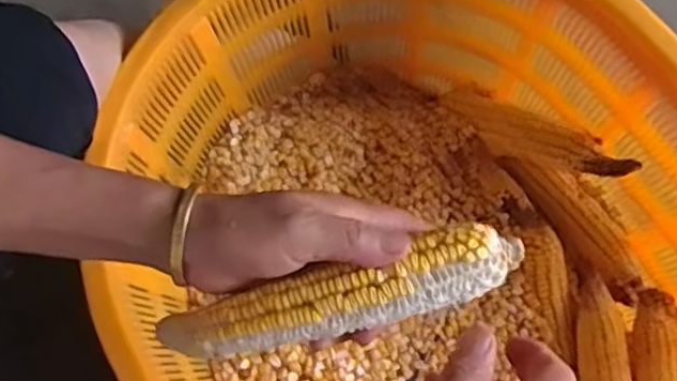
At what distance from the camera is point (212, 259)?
0.355 metres

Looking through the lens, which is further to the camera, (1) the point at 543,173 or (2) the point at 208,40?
(1) the point at 543,173

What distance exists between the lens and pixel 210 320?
37.7 centimetres

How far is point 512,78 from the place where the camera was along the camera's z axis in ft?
2.332

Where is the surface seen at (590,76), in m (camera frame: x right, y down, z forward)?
(0.215, -0.097, 0.613)

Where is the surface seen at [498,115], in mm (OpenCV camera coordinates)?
(157, -74, 703)

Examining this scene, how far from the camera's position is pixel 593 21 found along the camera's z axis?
57.3 cm

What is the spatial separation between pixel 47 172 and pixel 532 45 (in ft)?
1.458

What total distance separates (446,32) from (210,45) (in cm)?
23.0

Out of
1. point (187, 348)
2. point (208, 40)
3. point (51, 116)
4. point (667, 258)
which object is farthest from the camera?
point (667, 258)

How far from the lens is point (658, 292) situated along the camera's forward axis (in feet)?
2.232

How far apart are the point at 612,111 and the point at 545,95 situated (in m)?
0.077

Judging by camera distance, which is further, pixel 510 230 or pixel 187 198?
pixel 510 230

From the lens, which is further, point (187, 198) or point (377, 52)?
point (377, 52)

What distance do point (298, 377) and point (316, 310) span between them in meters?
0.259

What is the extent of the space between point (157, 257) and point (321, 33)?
14.65 inches

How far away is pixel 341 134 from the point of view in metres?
0.700

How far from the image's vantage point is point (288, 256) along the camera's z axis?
13.53 inches

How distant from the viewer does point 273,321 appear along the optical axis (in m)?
0.363

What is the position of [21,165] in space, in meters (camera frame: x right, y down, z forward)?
(-0.164, -0.013, 0.361)

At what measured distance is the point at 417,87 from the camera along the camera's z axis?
76.3 centimetres

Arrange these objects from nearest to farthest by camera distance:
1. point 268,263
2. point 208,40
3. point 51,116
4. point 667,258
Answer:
point 268,263
point 51,116
point 208,40
point 667,258

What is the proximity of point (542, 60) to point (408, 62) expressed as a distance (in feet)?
0.489
